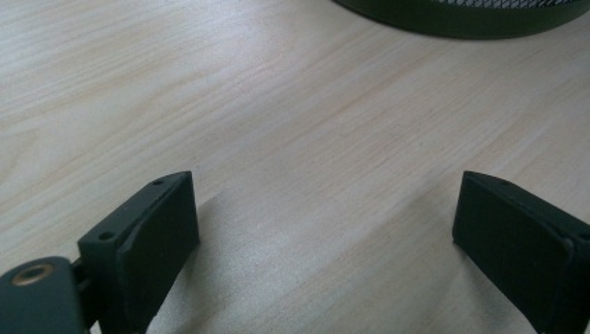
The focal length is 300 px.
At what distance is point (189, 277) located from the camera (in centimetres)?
9.5

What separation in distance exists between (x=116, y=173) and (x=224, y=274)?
0.196 ft

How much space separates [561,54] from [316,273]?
0.157 metres

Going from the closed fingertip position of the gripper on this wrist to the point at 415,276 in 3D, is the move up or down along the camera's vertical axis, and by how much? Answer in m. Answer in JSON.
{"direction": "down", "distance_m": 0.028}

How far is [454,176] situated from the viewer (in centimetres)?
11.6

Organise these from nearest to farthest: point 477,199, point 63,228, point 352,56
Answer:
point 477,199 → point 63,228 → point 352,56

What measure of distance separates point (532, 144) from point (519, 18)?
0.066 metres

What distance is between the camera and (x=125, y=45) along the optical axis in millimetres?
150

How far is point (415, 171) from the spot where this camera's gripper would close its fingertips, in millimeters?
37

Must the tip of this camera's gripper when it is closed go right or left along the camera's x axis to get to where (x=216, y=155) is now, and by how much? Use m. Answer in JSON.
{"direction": "left", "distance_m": 0.041}

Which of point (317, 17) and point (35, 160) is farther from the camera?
point (317, 17)

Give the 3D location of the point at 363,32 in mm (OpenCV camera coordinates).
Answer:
(35, -68, 153)

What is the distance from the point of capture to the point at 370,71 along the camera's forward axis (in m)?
0.141

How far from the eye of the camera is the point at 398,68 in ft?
0.465

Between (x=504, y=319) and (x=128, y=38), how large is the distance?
0.633 ft

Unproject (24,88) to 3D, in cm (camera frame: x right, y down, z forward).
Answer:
(-12.4, -3.6, 13.7)

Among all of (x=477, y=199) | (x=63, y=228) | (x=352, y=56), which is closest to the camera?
(x=477, y=199)

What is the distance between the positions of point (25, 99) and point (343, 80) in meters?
0.143

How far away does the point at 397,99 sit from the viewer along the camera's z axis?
0.133 m

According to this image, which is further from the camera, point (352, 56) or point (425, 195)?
point (352, 56)

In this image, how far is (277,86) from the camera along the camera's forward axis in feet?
0.448

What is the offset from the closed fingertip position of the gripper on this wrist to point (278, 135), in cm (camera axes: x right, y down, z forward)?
(-1.6, -2.0, 1.1)

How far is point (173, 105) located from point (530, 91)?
16.0 cm

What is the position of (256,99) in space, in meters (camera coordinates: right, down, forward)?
(-0.017, -0.030, 0.133)

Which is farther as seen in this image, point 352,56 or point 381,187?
point 352,56

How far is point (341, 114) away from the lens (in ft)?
0.424

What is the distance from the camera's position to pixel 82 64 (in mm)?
143
